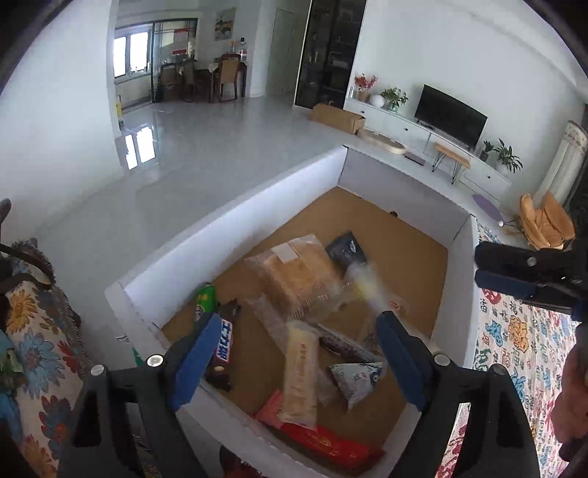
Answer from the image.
Looking at this photo, would you say the white box at (x=228, y=217) is nearer to the camera than the red pack at (x=323, y=439)? -> no
More than 31 cm between the camera and the green packet at (x=204, y=300)? -> no
Tell me how far it is between the spot at pixel (x=397, y=270) and the red pack at (x=323, y=439). In centimeters, please. Just the number. -> 27.8
Say which is nearer to the lens: the spot at pixel (x=169, y=83) or the small patterned pouch at (x=355, y=377). -> small patterned pouch at (x=355, y=377)
Which of the two, the spot at pixel (x=432, y=127) or the long pale yellow snack bar at (x=300, y=371), is further from the camera? -> spot at pixel (x=432, y=127)
What's the depth of the spot at pixel (x=412, y=422) in this frame? In centimeters, please. Just the number. -> 16.0
